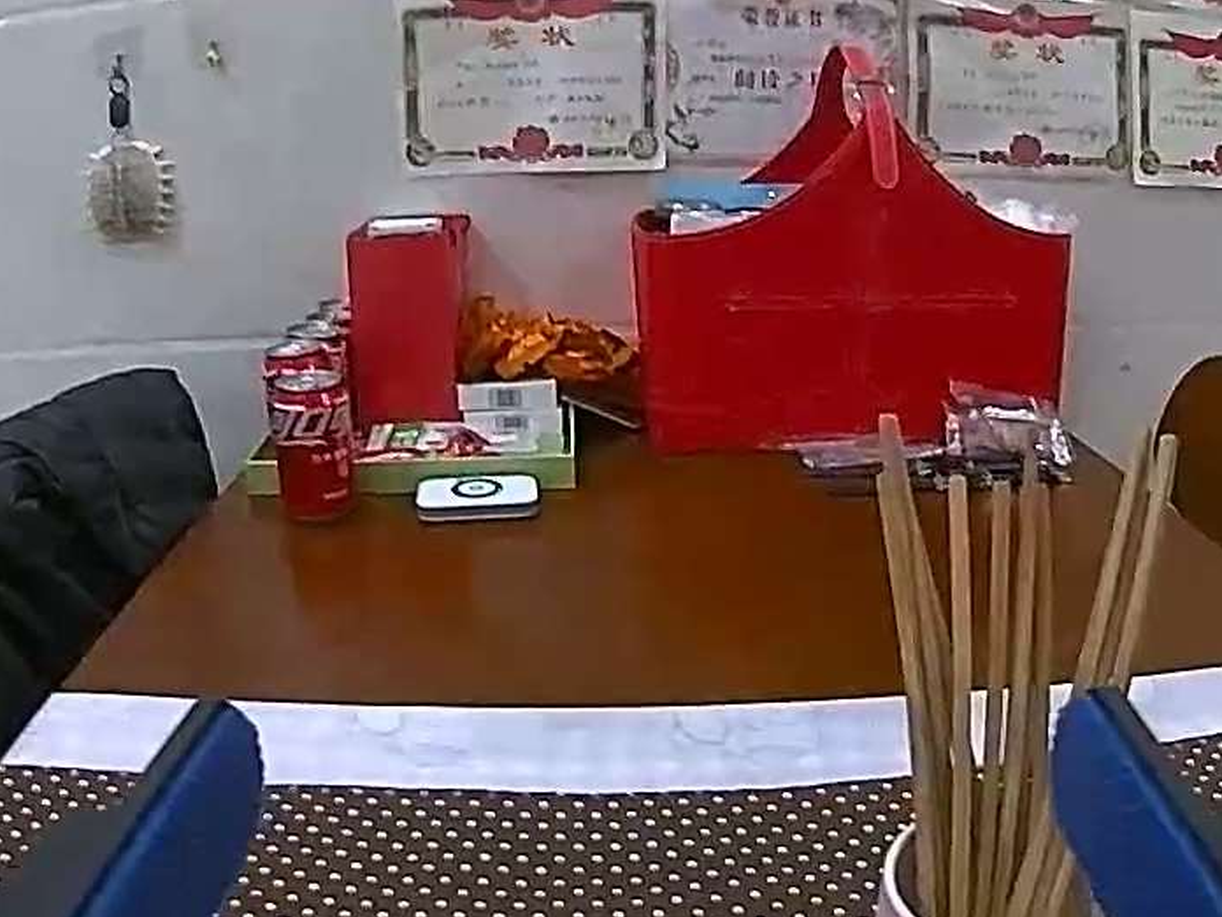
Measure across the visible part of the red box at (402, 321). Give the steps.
Real size ≈ 10.5 cm
Opposite edges: (352, 321), (460, 321)
Size in pixels = 460 − 352 = 108 px
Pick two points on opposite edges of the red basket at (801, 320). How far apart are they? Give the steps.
Real size ≈ 37.5 cm
Opposite edges: (634, 260), (1033, 230)
Size in pixels = √((1033 − 634)² + (260 − 230)²) = 400 px
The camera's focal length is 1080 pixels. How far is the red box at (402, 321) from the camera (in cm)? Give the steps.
Depth = focal length × real size ÷ size in pixels = 1080 × 10.5 ÷ 108 = 105.0 cm
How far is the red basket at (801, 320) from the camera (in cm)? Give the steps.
Depth = focal length × real size ÷ size in pixels = 1080 × 37.5 ÷ 400 = 101.2 cm
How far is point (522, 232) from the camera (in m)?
1.136
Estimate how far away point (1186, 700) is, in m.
0.568
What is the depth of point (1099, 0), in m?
1.098
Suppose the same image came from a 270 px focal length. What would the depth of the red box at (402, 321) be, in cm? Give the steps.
Depth = focal length × real size ÷ size in pixels = 270 × 10.5 ÷ 108 = 26.2 cm
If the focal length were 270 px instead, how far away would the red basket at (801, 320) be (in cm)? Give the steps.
Depth = focal length × real size ÷ size in pixels = 270 × 37.5 ÷ 400 = 25.3 cm
